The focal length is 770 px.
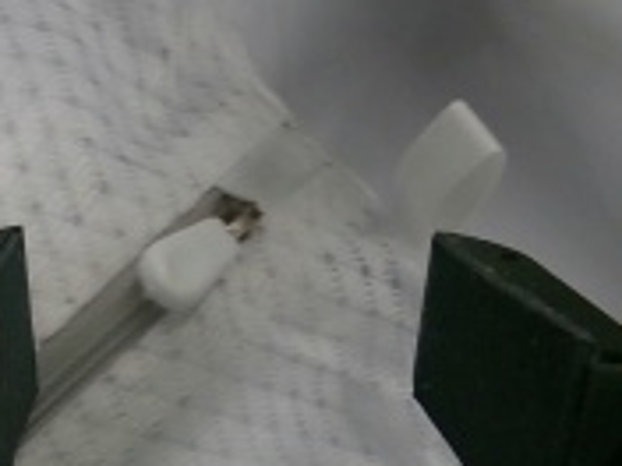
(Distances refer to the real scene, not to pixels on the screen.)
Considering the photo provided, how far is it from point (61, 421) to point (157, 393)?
0.065 ft

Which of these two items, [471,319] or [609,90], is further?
[609,90]

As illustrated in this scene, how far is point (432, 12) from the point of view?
21.3cm

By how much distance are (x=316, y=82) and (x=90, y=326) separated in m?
0.083

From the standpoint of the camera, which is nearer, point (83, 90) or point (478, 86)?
point (83, 90)

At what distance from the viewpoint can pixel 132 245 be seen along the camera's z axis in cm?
13.6

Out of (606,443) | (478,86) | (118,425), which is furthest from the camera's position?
(478,86)

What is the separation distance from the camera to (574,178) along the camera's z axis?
0.223 m

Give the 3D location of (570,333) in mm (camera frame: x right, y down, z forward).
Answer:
(26, 11, 84)

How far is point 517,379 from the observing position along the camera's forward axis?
9.1 centimetres

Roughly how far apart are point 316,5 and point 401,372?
0.091 m

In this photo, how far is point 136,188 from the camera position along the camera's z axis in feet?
0.462

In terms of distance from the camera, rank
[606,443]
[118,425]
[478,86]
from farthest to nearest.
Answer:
1. [478,86]
2. [118,425]
3. [606,443]

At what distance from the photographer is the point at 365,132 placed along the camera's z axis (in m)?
0.185

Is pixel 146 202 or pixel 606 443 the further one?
pixel 146 202

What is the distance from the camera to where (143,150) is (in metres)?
0.145

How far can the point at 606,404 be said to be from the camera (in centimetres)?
8.2

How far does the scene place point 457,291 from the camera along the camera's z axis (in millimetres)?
103

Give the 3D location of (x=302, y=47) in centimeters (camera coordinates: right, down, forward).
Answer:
(-0.3, -4.2, 18.2)

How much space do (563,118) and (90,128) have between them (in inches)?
5.54

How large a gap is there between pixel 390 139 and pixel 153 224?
0.232 feet

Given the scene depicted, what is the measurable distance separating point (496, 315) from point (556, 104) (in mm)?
149

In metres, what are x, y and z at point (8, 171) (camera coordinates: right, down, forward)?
(-0.053, -0.011, 0.130)
